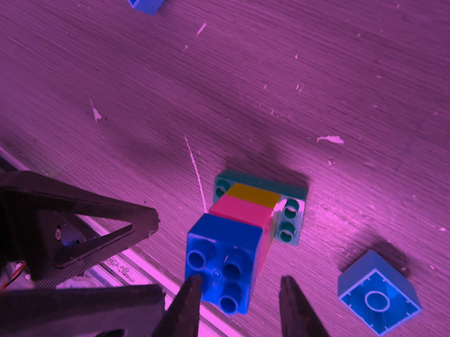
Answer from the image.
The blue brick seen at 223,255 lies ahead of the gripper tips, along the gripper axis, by 17 mm.
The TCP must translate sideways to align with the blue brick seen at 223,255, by 10 mm to the left.
